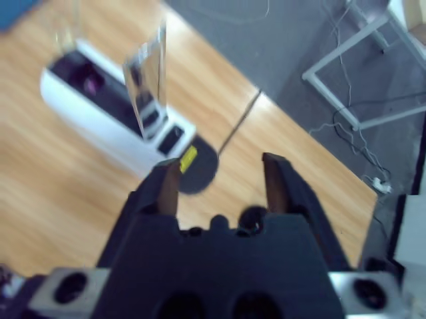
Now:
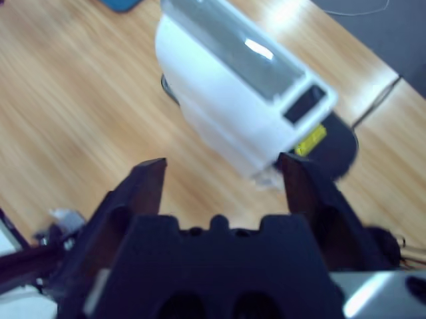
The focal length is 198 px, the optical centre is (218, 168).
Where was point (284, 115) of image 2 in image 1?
[158, 149]
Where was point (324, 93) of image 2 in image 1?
[183, 131]
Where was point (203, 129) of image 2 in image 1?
[104, 154]
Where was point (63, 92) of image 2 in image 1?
out of view
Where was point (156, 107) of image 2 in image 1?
[52, 135]
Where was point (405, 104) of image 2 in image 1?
[264, 111]
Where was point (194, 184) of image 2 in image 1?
[107, 201]
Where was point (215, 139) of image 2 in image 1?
[118, 162]
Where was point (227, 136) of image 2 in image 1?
[124, 161]
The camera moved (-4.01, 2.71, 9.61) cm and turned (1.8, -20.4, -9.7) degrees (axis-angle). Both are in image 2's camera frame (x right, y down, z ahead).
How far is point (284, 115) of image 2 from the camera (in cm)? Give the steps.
Match in image 1: (158, 149)
Lens distortion: small
With the camera's turn undone = (158, 149) rotated by (-1.8, 20.4, 9.7) degrees = (233, 152)
Parallax in x = 233 - 284 = -51 px
Pixels from centre = 233 - 218 = 15 px
Depth = (focal length * move right - pixels from centre * move ahead) / parallax = (198 * (-4.01) - 15 * 9.61) / (-51) = (-793.98 - 144.15) / (-51) = -938.13 / (-51) = 18.4 cm
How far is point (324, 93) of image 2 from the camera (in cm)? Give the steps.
Match in image 1: (183, 131)
Lens distortion: small
With the camera's turn undone = (183, 131) rotated by (-1.8, 20.4, 9.7) degrees = (260, 138)
Parallax in x = 260 - 324 = -64 px
Pixels from centre = 260 - 218 = 42 px
Depth = (focal length * move right - pixels from centre * move ahead) / parallax = (198 * (-4.01) - 42 * 9.61) / (-64) = (-793.98 - 403.62) / (-64) = -1197.6 / (-64) = 18.7 cm
